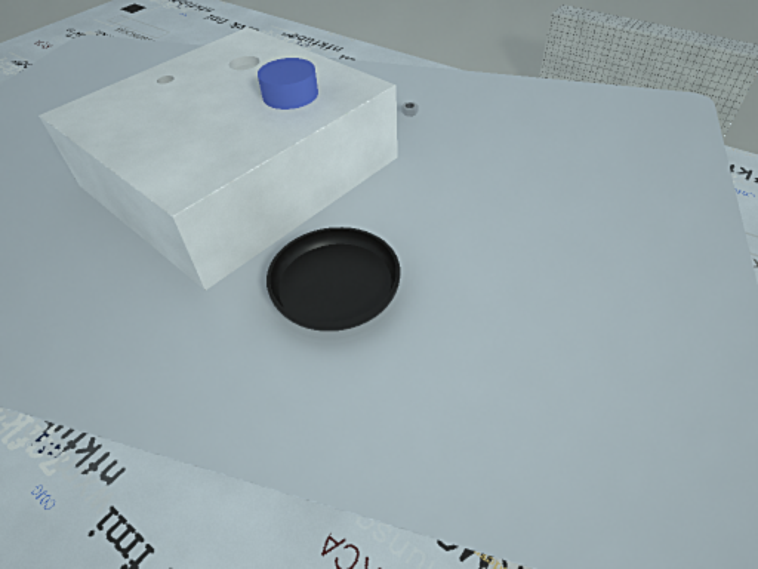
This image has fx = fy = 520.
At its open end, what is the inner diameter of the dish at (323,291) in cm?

7.9 cm

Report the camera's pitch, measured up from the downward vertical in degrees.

42°

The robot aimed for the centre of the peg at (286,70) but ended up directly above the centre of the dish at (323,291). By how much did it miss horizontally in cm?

13.6 cm

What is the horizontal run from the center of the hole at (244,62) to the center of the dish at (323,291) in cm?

20.1 cm

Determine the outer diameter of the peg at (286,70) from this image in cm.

4.0 cm

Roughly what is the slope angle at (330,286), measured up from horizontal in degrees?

0°

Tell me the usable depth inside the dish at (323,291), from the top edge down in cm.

1.0 cm

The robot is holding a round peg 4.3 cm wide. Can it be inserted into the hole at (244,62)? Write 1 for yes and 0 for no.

0

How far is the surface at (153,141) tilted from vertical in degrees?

90°

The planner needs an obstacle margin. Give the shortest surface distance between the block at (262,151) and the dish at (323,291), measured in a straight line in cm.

2.1 cm

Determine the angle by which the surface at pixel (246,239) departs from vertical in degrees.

0°

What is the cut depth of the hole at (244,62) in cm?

0.7 cm

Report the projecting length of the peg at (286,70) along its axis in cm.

1.8 cm

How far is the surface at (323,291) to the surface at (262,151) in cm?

9.6 cm

